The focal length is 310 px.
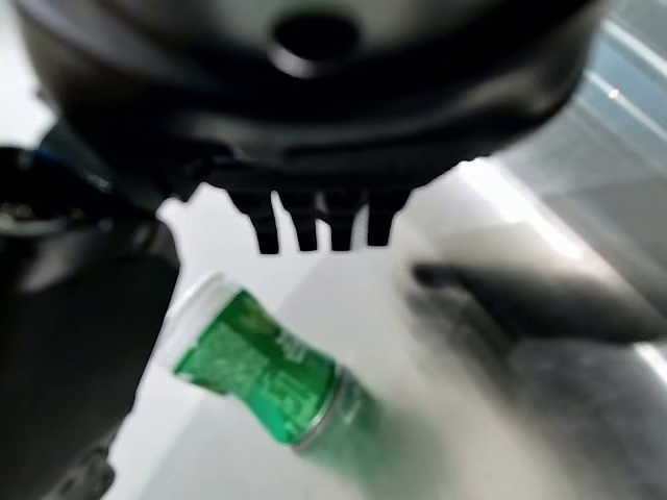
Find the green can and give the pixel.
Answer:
(271, 379)

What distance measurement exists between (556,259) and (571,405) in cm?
5.6

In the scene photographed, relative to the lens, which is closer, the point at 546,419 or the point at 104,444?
the point at 104,444

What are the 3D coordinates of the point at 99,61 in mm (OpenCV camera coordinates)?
(-32, -27, 43)

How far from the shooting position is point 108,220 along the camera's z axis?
0.186ft

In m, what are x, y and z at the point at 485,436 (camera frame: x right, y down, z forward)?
(0.049, 0.057, 0.102)

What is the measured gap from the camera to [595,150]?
0.450 feet

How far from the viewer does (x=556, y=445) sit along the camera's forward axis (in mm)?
93

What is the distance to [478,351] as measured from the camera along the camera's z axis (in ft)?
0.407

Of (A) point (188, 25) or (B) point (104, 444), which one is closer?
(A) point (188, 25)

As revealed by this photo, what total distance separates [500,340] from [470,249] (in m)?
0.054

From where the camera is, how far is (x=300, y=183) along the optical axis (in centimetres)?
7.5

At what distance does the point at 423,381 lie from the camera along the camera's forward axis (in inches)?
5.22

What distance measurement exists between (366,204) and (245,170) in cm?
4.3

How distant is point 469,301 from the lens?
14.6cm

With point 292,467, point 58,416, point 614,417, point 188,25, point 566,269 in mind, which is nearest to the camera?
point 188,25

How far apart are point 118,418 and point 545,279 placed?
0.489ft

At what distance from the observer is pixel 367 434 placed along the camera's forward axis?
0.137 m
